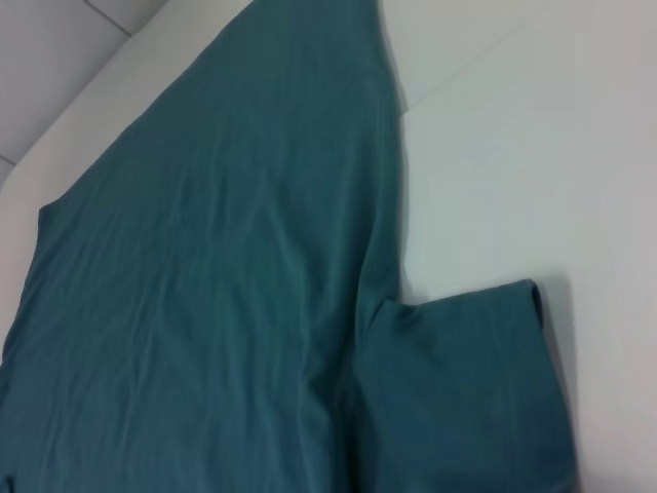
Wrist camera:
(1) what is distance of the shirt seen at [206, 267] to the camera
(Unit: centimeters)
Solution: It's about 44.3 cm away.
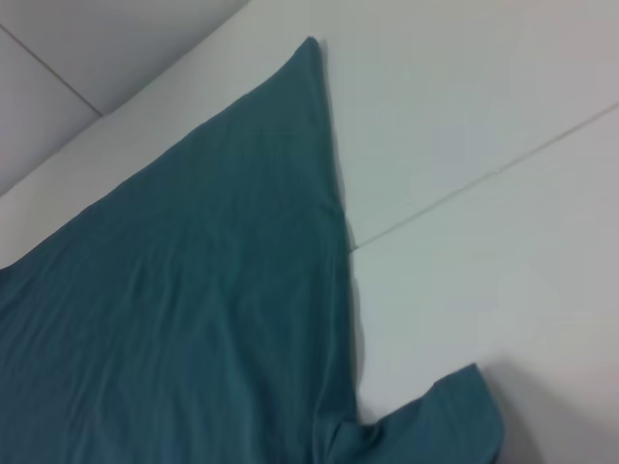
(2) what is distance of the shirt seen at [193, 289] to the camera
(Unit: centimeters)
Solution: It's about 46.4 cm away.
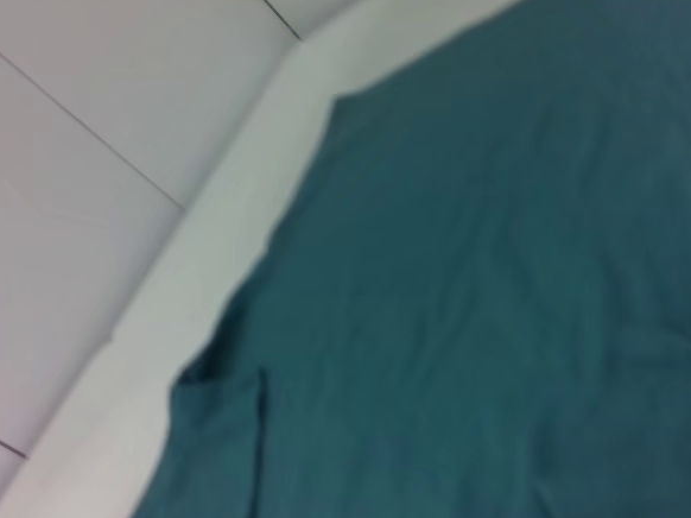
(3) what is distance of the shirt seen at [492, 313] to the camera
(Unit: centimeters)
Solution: It's about 41.0 cm away.
